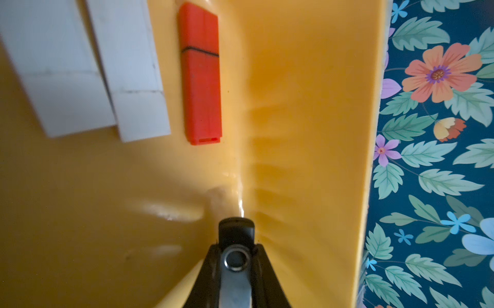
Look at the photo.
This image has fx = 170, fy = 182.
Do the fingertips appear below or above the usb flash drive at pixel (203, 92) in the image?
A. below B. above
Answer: A
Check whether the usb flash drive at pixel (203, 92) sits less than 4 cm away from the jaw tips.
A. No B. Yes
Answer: A
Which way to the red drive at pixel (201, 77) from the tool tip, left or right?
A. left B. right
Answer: A
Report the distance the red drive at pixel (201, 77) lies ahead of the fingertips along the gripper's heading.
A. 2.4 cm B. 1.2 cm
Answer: A
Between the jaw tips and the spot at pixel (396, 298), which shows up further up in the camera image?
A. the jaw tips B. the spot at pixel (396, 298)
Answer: A
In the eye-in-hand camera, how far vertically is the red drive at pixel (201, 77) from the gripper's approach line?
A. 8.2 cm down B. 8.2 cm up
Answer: B
